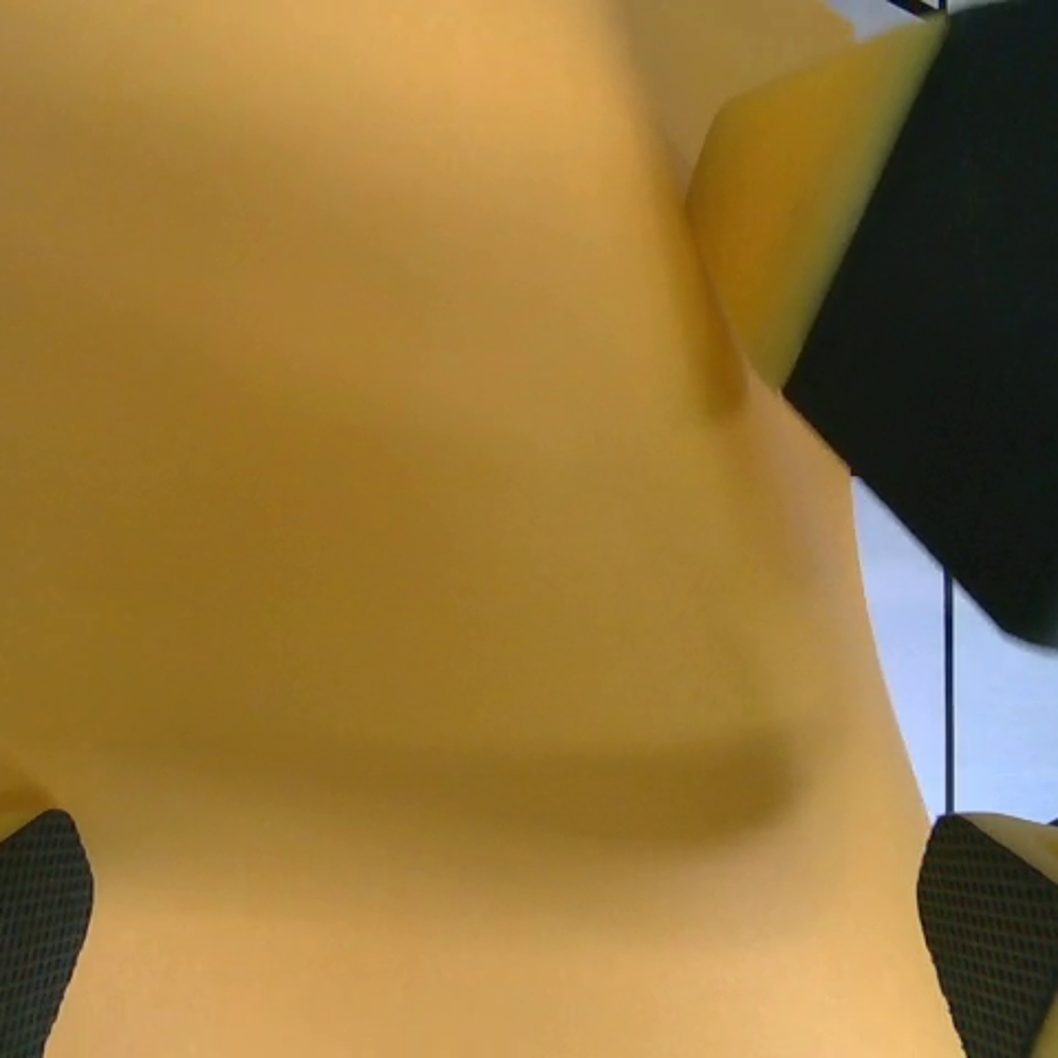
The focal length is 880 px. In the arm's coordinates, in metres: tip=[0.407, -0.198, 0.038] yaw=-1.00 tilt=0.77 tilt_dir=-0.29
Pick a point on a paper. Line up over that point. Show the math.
Paper: at (342, 488)
Where the gripper would land: (370, 788)
Error right in the image ≈ -0.005 m
Error up in the image ≈ 0.040 m
Image right, in the arm's axes = (cos(yaw), sin(yaw)) = (cos(-1.00), sin(-1.00)) = (0.540, -0.841)
Image up, in the arm's axes = (-sin(yaw), cos(yaw)) = (0.841, 0.540)
Move = error right × image right + error up × image up = -0.005 × (0.540, -0.841) + 0.040 × (0.841, 0.540) = (0.031, 0.026) m
New position = tip + move = (0.407, -0.198) + (0.031, 0.026) = (0.438, -0.172) m
Distance to move = √(0.031² + 0.026²) = 0.040 m
Lined up before the move (within 0.02 m)? 0.040 ≥ 0.02, so no
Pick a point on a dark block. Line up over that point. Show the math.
Dark block: at (1001, 331)
Where the gripper would land: (370, 788)
Error right in the image ≈ 0.025 m
Error up in the image ≈ 0.052 m
Image right, in the arm's axes = (cos(yaw), sin(yaw)) = (cos(-1.00), sin(-1.00)) = (0.540, -0.841)
Image up, in the arm's axes = (-sin(yaw), cos(yaw)) = (0.841, 0.540)
Move = error right × image right + error up × image up = 0.025 × (0.540, -0.841) + 0.052 × (0.841, 0.540) = (0.057, 0.007) m
New position = tip + move = (0.407, -0.198) + (0.057, 0.007) = (0.464, -0.191) m
Distance to move = √(0.057² + 0.007²) = 0.057 m
Lined up before the move (within 0.02 m)? 0.057 ≥ 0.02, so no
